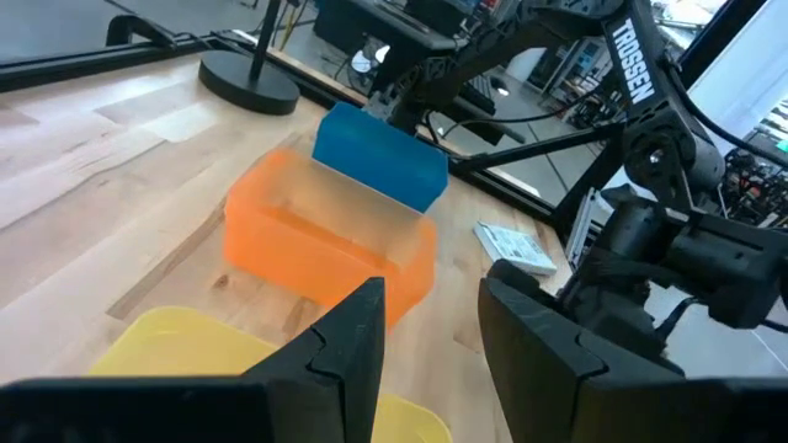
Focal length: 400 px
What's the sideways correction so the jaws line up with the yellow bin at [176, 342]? 14.6 cm to the left.
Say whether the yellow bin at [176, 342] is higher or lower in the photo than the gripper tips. Lower.
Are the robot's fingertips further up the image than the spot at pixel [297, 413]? Yes.
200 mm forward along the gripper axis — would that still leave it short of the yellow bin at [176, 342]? No.
